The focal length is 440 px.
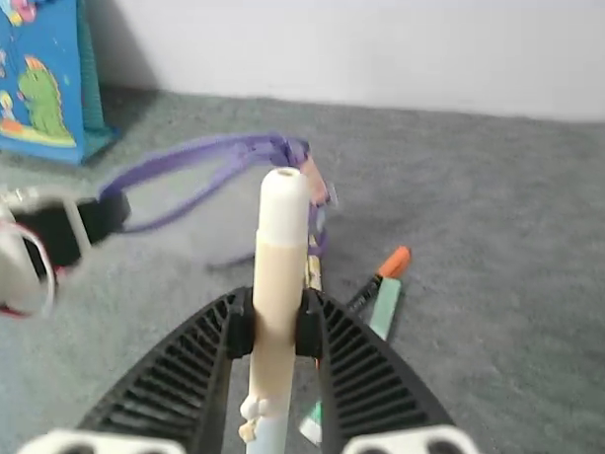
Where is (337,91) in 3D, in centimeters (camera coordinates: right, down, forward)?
(4.4, -17.1, 56.3)

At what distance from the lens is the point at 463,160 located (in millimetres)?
481

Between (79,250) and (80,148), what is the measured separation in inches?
14.50

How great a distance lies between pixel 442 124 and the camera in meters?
0.518

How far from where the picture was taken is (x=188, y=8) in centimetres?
54.1

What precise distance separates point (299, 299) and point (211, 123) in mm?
525

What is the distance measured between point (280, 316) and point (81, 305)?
424 mm

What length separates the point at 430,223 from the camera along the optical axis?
444 millimetres

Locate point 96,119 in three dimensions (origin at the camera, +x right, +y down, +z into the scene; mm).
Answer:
(-271, -141, 594)

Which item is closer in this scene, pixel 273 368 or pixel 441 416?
pixel 441 416

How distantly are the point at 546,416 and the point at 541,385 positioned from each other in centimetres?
2.3

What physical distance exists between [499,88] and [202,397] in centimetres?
49.5

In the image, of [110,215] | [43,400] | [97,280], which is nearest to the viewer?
[110,215]

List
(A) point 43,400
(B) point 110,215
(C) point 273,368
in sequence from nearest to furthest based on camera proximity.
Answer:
(C) point 273,368 → (B) point 110,215 → (A) point 43,400

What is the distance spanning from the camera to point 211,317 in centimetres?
11.9

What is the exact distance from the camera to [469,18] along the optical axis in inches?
17.21

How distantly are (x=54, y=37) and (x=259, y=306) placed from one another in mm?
572

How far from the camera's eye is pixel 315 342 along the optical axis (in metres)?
0.122

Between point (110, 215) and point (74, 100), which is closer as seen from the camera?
point (110, 215)

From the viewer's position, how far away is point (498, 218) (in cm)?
43.0

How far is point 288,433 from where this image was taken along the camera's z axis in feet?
1.170

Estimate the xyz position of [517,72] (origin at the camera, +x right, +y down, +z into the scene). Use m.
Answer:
(0.224, -0.161, 0.463)
